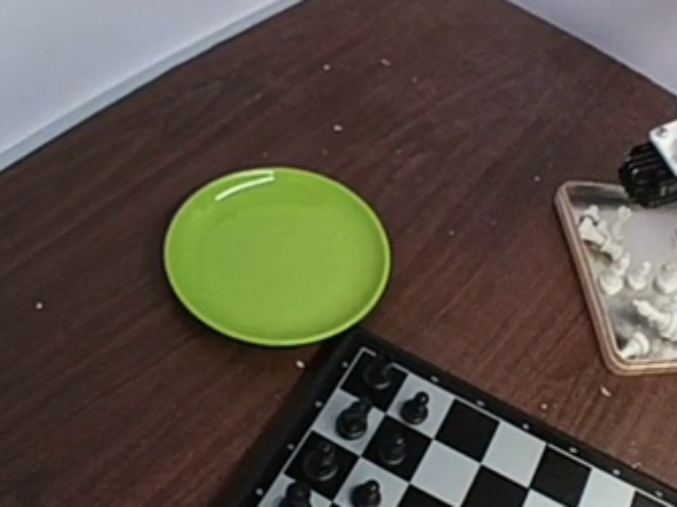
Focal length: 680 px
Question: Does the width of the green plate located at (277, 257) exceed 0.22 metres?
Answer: No.

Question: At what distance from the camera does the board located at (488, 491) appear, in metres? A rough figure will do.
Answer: Approximately 0.35 metres.

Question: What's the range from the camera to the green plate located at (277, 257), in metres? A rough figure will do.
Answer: Approximately 0.47 metres.

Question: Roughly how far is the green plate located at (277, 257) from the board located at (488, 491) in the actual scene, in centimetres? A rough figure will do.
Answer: Approximately 21 centimetres.

